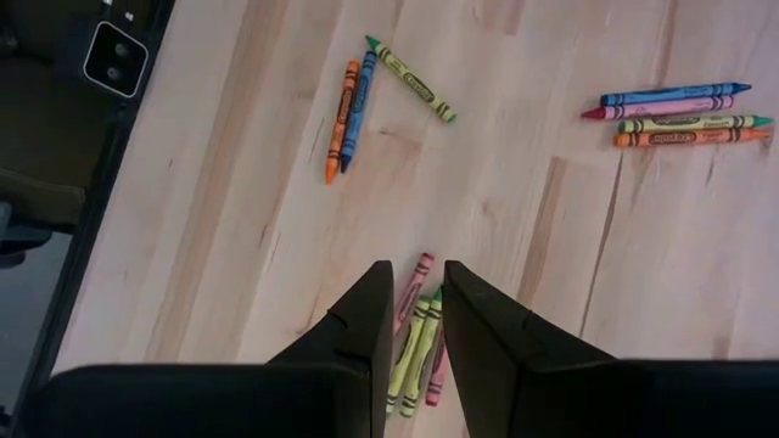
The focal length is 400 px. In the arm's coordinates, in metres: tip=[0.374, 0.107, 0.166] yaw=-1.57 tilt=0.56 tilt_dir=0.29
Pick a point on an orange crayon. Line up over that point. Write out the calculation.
Orange crayon: at (712, 135)
Spot straight below the gripper: (446, 286)
Gap right in the picture ~ 0.173 m
Gap up in the picture ~ 0.096 m
Picture right, in the arm's axes = (cos(yaw), sin(yaw)) = (cos(-1.57), sin(-1.57)) = (0.001, -1.000)
Picture up, in the arm's axes = (-sin(yaw), cos(yaw)) = (1.000, 0.001)
Move = gap right * picture right + gap up * picture up = 0.173 * (0.001, -1.000) + 0.096 * (1.000, 0.001) = (0.096, -0.173) m
Target = tip + move = (0.374, 0.107) + (0.096, -0.173) = (0.470, -0.066) m
Distance to move = sqrt(0.096**2 + (-0.173)**2) = 0.198 m
Lined up before moving (within 0.02 m)? 0.198 >= 0.02, so no
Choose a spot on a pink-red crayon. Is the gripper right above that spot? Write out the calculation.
Pink-red crayon: at (718, 102)
Spot straight below the gripper: (446, 286)
Gap right in the picture ~ 0.178 m
Gap up in the picture ~ 0.117 m
Picture right, in the arm's axes = (cos(yaw), sin(yaw)) = (cos(-1.57), sin(-1.57)) = (0.001, -1.000)
Picture up, in the arm's axes = (-sin(yaw), cos(yaw)) = (1.000, 0.001)
Move = gap right * picture right + gap up * picture up = 0.178 * (0.001, -1.000) + 0.117 * (1.000, 0.001) = (0.117, -0.178) m
Target = tip + move = (0.374, 0.107) + (0.117, -0.178) = (0.491, -0.071) m
Distance to move = sqrt(0.117**2 + (-0.178)**2) = 0.213 m
Lined up (within 0.02 m)? 0.213 >= 0.02, so no
